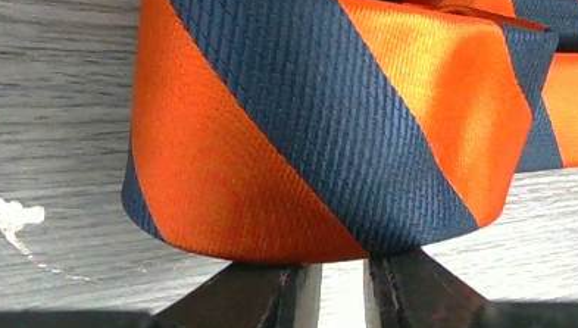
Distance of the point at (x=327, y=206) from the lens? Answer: 96 mm
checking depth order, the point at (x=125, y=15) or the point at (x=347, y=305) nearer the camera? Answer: the point at (x=125, y=15)
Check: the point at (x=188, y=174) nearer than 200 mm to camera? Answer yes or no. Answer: yes
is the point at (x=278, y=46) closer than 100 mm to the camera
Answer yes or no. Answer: yes
